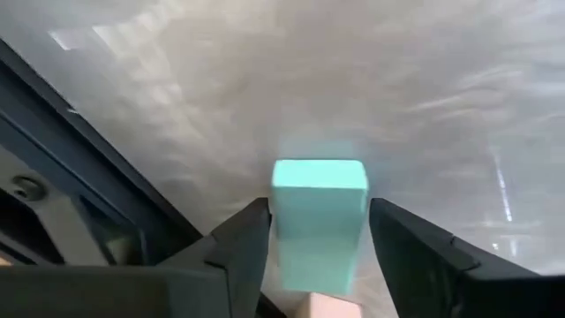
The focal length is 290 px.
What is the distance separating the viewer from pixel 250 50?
8.4 centimetres

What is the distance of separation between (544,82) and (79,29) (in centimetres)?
14.0

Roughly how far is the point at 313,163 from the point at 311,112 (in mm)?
18

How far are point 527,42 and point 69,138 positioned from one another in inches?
5.64

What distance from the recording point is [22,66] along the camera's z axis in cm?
8.7

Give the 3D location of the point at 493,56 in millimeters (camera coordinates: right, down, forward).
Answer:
(61, -31, 82)

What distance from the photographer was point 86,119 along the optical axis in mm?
100

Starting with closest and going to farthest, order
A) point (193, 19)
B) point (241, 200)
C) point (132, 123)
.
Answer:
point (193, 19) < point (132, 123) < point (241, 200)

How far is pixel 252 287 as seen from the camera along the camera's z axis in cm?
8.1

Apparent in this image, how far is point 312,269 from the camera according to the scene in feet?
0.388

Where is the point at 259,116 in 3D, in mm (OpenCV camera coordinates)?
(-9, -16, 97)

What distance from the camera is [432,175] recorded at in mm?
109

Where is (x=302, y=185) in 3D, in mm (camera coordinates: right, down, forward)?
(5, 7, 92)

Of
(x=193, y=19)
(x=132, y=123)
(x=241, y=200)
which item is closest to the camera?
(x=193, y=19)

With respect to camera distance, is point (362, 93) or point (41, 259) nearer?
point (362, 93)

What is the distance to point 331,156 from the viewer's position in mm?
105

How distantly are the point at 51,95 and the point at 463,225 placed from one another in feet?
0.545

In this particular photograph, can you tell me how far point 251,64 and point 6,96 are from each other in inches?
2.80

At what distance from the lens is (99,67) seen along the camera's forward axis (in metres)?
0.089

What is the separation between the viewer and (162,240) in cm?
11.8

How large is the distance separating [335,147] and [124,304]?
8.1 centimetres

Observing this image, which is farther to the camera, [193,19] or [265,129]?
[265,129]

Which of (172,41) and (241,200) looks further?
(241,200)
